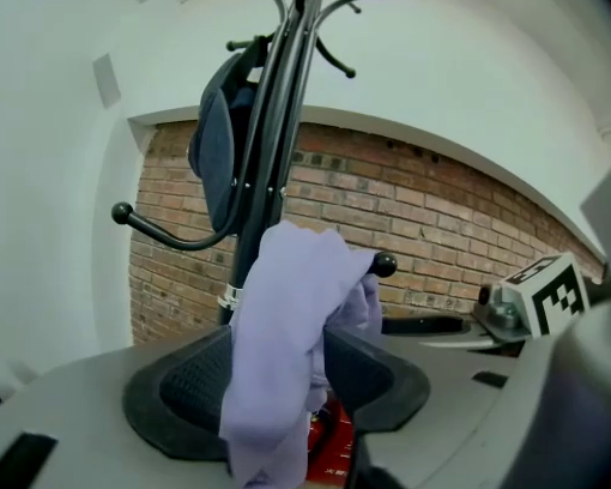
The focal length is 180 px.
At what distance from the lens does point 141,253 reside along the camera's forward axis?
24.29 inches

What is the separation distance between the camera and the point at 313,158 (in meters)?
0.59

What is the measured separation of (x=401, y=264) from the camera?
60.3 centimetres

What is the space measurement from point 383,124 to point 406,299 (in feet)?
1.89

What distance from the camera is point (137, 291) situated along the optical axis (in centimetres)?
62.7

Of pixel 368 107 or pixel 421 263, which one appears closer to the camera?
pixel 368 107

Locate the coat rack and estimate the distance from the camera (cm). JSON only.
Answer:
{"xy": [277, 118], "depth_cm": 16.8}

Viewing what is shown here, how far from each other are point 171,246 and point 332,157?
0.58 m

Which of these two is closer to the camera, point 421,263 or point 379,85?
point 379,85

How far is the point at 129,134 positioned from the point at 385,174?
3.496 feet

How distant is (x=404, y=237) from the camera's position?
600 millimetres

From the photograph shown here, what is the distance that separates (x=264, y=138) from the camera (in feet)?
0.55

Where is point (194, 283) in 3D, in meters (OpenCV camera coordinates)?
(-0.431, 0.157, 0.620)

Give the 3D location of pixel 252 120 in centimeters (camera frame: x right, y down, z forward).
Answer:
(-5.3, -13.2, 16.2)

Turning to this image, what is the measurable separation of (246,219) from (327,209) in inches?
17.77

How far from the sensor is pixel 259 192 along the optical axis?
0.17 m

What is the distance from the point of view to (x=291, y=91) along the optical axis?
0.17 metres

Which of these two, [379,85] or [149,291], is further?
[149,291]
